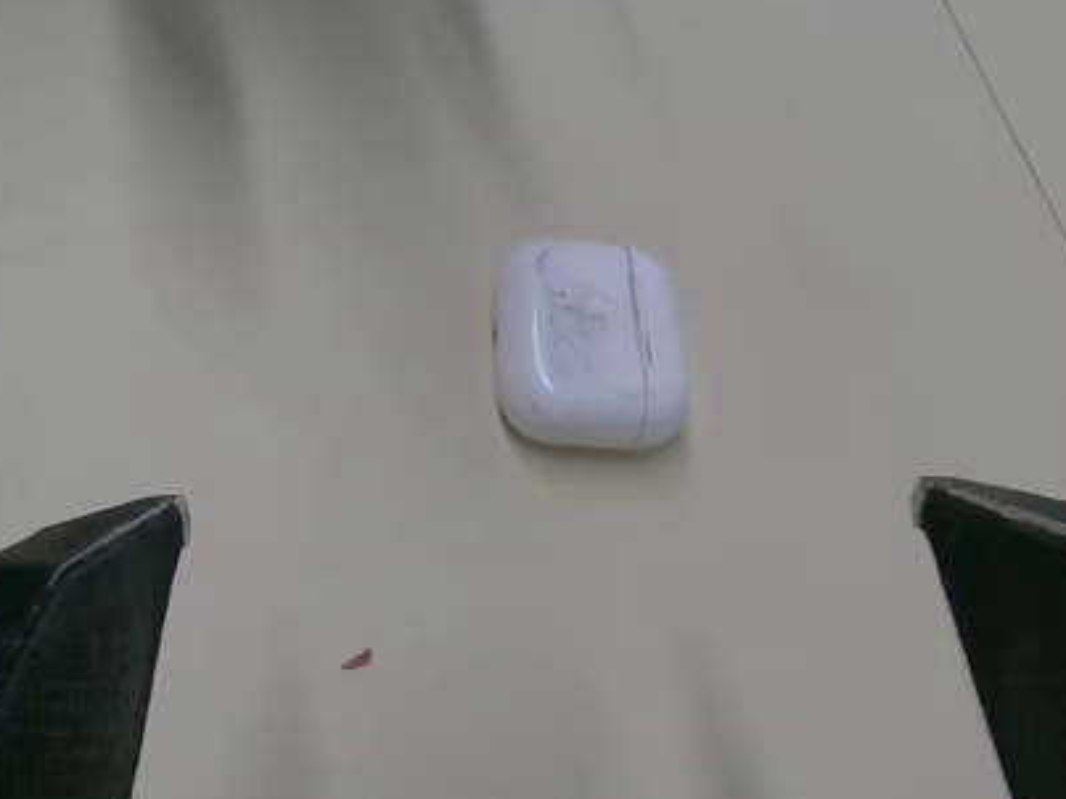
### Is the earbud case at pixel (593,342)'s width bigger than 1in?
yes

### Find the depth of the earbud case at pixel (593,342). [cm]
23.5

